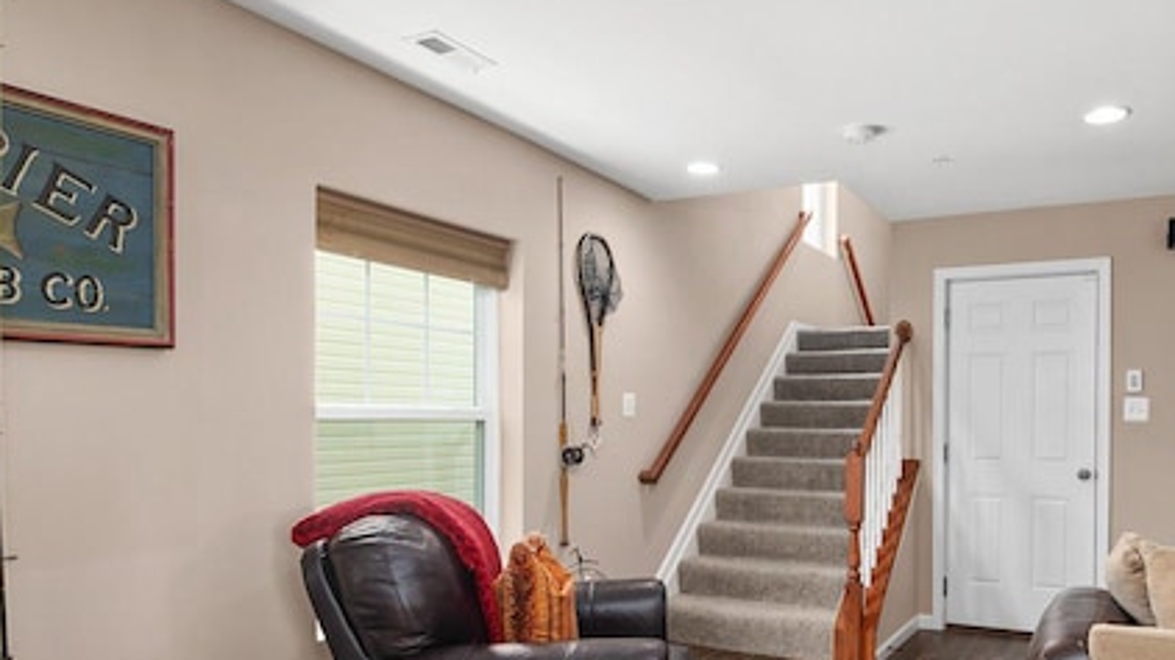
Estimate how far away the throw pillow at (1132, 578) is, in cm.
217.4
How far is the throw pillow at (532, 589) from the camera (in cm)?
246.6
